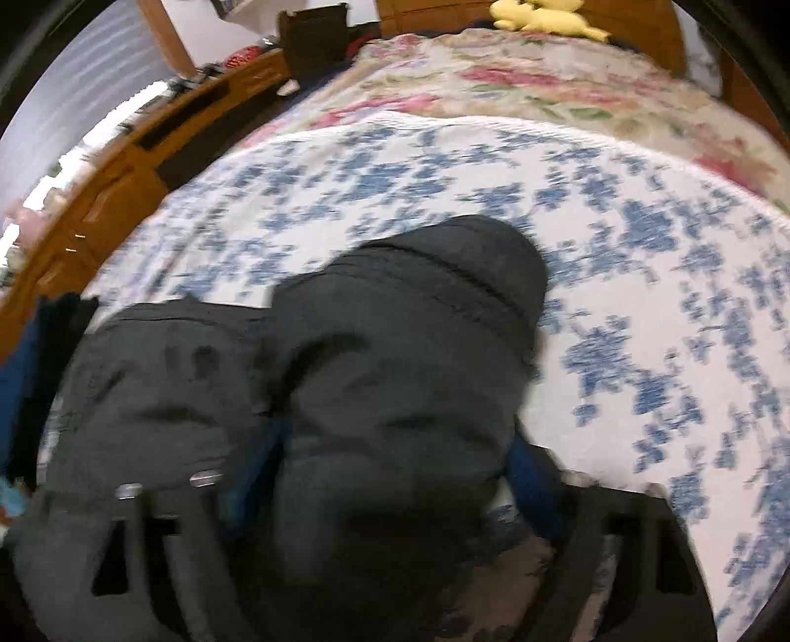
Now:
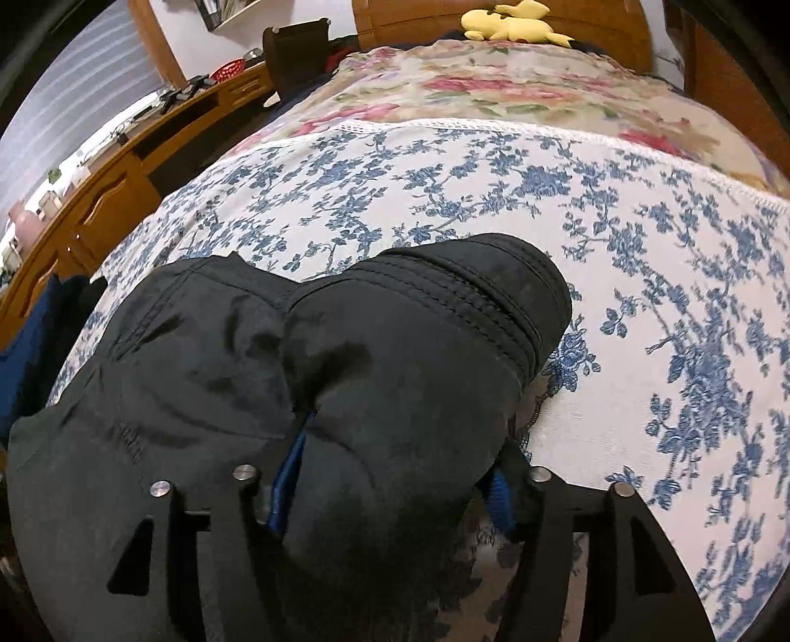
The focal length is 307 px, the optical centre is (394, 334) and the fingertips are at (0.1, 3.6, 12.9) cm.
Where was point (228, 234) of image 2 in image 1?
[236, 262]
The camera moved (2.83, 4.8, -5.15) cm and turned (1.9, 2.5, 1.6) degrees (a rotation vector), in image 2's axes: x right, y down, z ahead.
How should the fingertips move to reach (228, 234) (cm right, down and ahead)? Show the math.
Match in image 1: (236, 262)
Lens distortion: too large to triangulate
Estimated depth ≈ 23.1 cm
Right of the camera ≈ -14.6 cm
Down from the camera ≈ -8.8 cm
From the fingertips = (right, down, depth) - fingertips = (-14.6, -8.8, 23.1) - (0.1, 3.6, 12.9) = (-14.7, -12.4, 10.2) cm
Between the fingers? no
